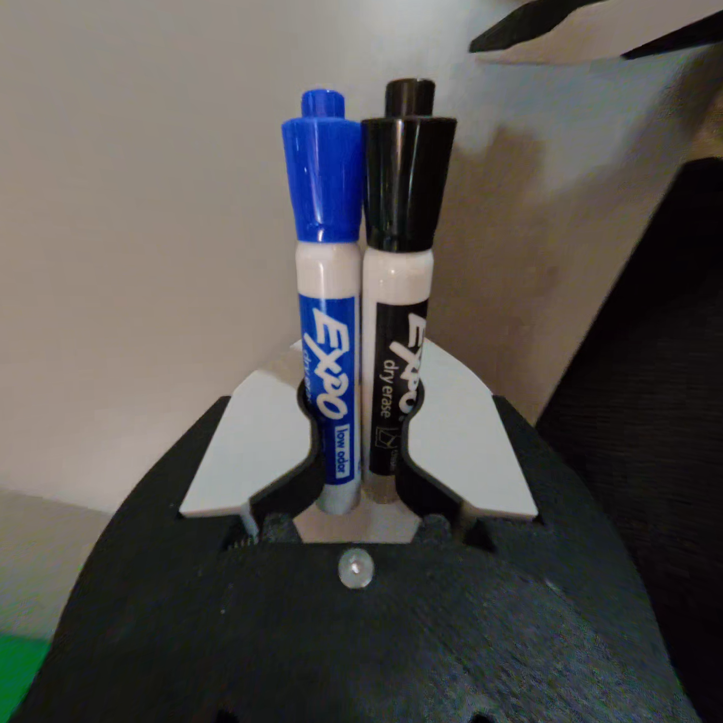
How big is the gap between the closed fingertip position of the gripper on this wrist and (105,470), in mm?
148

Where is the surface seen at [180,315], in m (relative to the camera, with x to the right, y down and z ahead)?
(-0.091, -0.023, 0.152)

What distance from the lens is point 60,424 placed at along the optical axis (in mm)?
151

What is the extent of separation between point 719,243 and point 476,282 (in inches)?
6.80

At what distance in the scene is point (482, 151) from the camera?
0.529 feet

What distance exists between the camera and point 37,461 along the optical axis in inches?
5.99

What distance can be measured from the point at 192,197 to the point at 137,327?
2.68 inches

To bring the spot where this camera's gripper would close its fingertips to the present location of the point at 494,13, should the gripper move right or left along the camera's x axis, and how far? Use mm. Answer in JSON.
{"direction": "right", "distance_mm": 68}

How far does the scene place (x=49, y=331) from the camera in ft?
0.47

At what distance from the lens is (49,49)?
0.13 metres

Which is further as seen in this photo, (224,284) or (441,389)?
(224,284)

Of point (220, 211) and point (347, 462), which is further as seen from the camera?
point (220, 211)

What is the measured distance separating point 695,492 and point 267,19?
31.8cm

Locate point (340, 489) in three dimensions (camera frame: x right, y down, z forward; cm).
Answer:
(-0.7, 4.4, 10.5)

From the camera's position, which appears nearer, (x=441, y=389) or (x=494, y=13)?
(x=441, y=389)

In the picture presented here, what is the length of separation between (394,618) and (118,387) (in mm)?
168

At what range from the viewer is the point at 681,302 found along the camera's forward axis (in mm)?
192

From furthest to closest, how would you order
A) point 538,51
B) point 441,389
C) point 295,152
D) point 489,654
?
point 538,51, point 441,389, point 295,152, point 489,654

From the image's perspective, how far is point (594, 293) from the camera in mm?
184

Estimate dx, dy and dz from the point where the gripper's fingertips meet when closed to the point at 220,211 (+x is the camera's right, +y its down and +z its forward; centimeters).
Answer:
(-6.7, -6.4, 0.2)

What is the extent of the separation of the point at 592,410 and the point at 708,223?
15.0 cm

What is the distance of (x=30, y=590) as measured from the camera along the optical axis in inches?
6.36

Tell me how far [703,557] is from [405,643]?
216 mm

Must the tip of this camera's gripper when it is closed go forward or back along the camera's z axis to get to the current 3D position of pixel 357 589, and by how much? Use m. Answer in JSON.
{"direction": "back", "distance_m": 0.097}

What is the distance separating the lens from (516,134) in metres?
0.16

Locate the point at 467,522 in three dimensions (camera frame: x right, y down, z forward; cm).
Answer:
(2.2, 3.4, 6.4)

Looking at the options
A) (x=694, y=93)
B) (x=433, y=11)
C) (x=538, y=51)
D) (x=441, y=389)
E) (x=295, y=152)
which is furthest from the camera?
(x=694, y=93)
